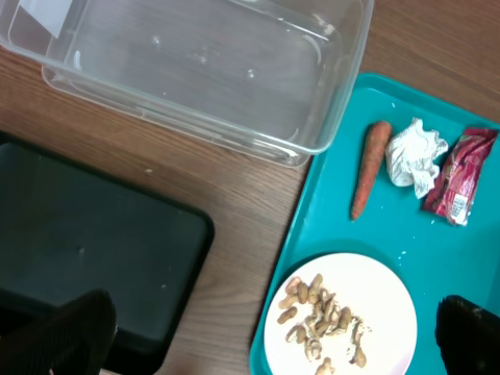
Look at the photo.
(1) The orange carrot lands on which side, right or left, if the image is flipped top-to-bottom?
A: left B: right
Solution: B
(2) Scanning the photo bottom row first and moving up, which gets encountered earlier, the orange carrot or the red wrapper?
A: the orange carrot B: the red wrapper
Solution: B
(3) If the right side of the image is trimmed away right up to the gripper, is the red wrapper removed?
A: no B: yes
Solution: B
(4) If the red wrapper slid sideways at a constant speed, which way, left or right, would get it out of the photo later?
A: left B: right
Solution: A
